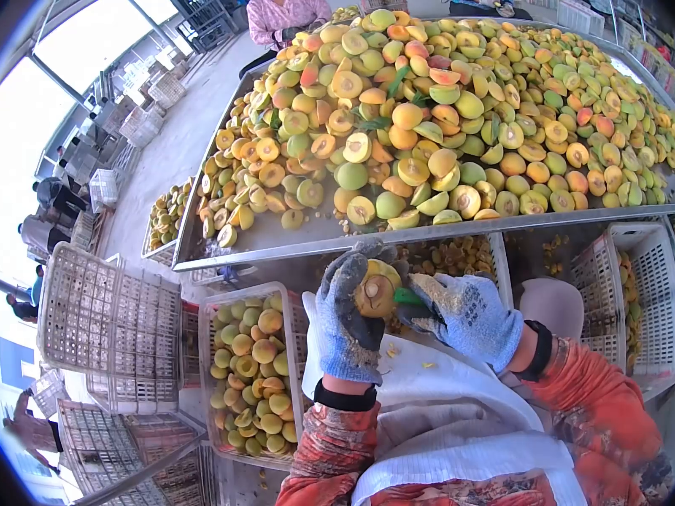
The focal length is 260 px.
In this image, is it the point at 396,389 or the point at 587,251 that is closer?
the point at 396,389

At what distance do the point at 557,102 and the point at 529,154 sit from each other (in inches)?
11.48

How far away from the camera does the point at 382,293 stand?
274 millimetres

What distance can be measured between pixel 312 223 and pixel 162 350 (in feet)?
2.279

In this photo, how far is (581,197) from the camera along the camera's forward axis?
1.186 ft

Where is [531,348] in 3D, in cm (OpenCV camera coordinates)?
(19.8, 9.7, 19.7)

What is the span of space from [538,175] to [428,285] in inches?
16.86

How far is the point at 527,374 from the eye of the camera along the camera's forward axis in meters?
0.191

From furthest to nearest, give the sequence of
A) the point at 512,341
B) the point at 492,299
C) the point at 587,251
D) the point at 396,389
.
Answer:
the point at 587,251 → the point at 396,389 → the point at 492,299 → the point at 512,341

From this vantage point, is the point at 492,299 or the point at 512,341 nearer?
the point at 512,341

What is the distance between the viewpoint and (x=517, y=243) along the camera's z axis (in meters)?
0.759

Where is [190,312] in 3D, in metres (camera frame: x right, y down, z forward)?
(-0.566, 0.222, 0.861)

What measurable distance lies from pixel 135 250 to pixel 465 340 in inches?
99.48

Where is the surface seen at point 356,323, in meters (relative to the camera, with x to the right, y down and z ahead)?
(0.019, 0.069, 0.250)

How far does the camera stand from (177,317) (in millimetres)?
795

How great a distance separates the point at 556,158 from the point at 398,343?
0.554 meters

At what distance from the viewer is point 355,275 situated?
0.821 feet

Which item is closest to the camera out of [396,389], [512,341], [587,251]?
[512,341]

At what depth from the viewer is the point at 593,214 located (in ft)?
1.089

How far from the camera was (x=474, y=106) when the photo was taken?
16.98 inches

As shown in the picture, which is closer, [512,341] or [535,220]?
[512,341]

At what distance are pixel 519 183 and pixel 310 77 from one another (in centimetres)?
52.9

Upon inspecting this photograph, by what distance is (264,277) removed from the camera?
86.4 cm
